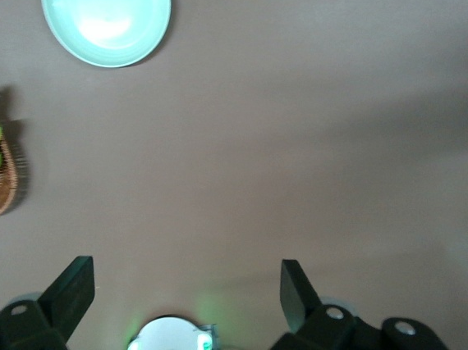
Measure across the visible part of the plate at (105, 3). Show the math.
Physical size ≈ 19.8 cm
Edge pixels: (43, 11), (170, 11)
Apparent size = 170 - 43 = 127 px
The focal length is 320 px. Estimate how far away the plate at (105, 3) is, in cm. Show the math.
Depth = focal length × physical size / apparent size = 320 × 19.8 / 127 = 49.9 cm
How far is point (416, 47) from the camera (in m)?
0.552
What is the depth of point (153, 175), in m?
0.608
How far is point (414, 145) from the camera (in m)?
0.605
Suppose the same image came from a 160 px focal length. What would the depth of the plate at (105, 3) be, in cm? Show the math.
Depth = focal length × physical size / apparent size = 160 × 19.8 / 127 = 24.9 cm
